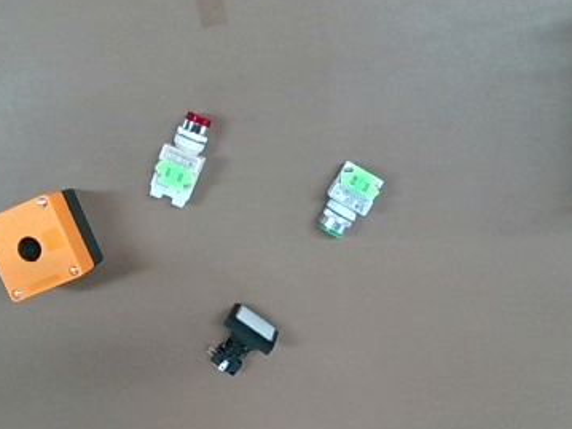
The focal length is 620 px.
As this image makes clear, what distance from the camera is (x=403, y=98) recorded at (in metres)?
0.561

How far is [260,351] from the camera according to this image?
0.593 meters

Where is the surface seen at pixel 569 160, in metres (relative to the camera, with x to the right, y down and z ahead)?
(0.250, -0.047, 0.568)

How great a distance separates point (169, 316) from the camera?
58.8 cm

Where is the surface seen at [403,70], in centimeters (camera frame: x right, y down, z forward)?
(10.2, -12.5, 55.7)

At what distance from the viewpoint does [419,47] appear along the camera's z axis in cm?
55.5

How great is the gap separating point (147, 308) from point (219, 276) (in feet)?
0.254

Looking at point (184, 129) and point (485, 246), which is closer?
point (184, 129)

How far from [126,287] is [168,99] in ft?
0.599

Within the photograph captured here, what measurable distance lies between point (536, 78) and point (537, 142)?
0.181 ft

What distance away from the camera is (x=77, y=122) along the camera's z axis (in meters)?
0.563

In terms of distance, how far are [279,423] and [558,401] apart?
0.267m

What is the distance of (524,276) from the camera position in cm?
58.3

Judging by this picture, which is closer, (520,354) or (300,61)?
(300,61)

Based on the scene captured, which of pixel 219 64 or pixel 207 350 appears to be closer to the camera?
pixel 219 64

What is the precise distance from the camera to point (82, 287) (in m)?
0.585

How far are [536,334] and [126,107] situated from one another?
0.435 metres

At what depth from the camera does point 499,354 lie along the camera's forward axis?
592mm

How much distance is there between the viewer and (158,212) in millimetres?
575

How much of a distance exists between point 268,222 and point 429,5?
23.5 cm

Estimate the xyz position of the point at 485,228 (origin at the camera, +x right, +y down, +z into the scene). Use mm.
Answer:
(180, 14, 576)
